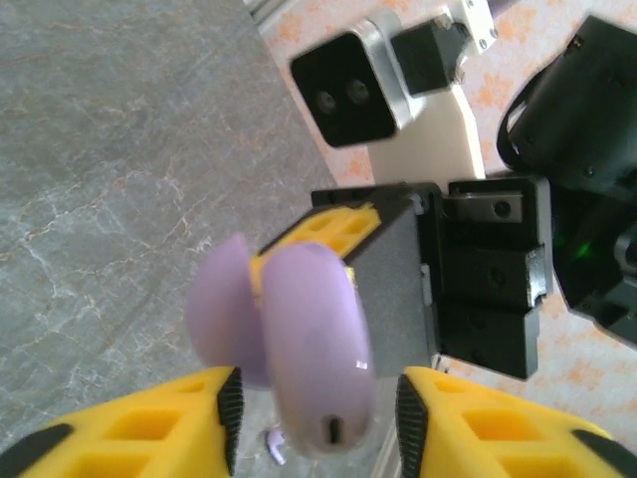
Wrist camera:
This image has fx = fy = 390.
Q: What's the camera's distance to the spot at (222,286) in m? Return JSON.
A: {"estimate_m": 0.091}
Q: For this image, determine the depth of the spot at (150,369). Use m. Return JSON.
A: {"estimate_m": 0.300}
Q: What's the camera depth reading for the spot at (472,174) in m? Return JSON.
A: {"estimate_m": 0.149}
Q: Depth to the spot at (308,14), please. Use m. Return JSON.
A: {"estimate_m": 0.696}
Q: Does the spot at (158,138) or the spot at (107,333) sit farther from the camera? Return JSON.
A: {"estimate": "spot at (158,138)"}
